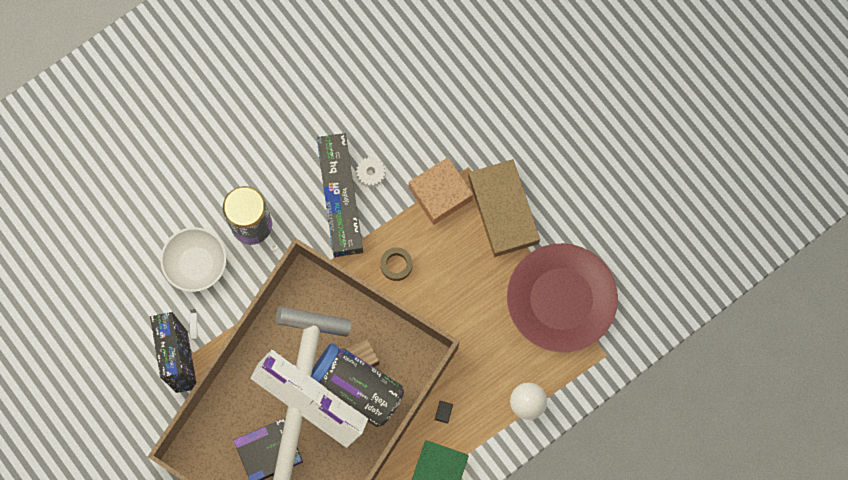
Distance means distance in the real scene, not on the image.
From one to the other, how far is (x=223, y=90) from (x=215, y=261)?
28.5 cm

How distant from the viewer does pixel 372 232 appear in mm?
2605

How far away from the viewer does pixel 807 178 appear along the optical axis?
2.630 meters

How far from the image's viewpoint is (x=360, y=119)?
264.8cm

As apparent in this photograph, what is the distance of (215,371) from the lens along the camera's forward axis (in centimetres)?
251.8

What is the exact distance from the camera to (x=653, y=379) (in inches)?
134.57

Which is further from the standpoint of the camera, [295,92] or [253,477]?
[295,92]

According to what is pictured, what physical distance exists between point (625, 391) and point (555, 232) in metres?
0.894

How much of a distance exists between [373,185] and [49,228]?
51.9 cm

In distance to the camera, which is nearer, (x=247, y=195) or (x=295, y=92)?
(x=247, y=195)

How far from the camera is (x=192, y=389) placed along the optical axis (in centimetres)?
247.2

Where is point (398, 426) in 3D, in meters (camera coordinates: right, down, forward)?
(-0.039, 0.288, 2.533)

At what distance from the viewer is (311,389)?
2.426 meters

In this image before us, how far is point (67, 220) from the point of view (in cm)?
260.7

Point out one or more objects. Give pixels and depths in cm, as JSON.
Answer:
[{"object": "hammer", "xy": [306, 367], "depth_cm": 243.7}]

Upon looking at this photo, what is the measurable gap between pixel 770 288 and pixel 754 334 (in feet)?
0.347

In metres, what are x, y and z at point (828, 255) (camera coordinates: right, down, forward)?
(0.858, 0.033, 3.480)
